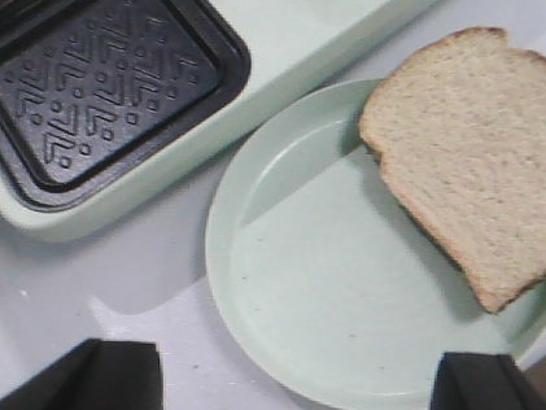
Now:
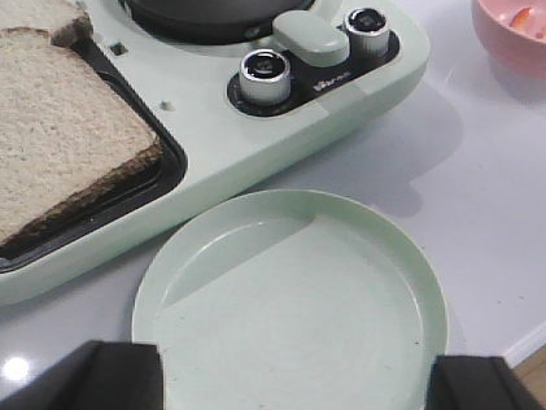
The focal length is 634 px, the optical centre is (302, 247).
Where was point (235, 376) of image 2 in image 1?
[323, 305]
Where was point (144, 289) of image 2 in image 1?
[217, 212]
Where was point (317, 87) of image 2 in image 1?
out of view
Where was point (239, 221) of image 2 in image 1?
[316, 120]
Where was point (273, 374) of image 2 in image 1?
[364, 301]
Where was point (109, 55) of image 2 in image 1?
out of view
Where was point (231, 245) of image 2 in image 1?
[309, 151]
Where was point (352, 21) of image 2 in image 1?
out of view
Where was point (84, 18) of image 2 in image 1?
out of view
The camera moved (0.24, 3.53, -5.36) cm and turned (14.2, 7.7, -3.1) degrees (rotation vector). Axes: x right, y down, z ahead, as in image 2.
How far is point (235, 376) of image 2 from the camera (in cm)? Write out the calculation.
Match in image 1: (323, 305)
Lens distortion: small
With the camera's turn undone = (323, 305) rotated by (-14.2, -7.7, 3.1) degrees = (228, 470)
Shift in y = 470 - 376 = 94 px
Pixels from centre = 470 - 247 = 223 px
Depth = (focal length * move down - pixels from centre * move ahead) / shift = (634 * 3.53 - 223 * (-5.36)) / 94 = (2238.02 - (-1195.28)) / 94 = 3433.3 / 94 = 36.5 cm
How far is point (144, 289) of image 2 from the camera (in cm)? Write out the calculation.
Match in image 1: (217, 212)
Lens distortion: small
With the camera's turn undone = (217, 212) rotated by (-14.2, -7.7, 3.1) degrees = (123, 365)
Shift in y = 365 - 289 = 76 px
Pixels from centre = 365 - 247 = 118 px
Depth = (focal length * move down - pixels from centre * move ahead) / shift = (634 * 3.53 - 118 * (-5.36)) / 76 = (2238.02 - (-632.48)) / 76 = 2870.5 / 76 = 37.8 cm
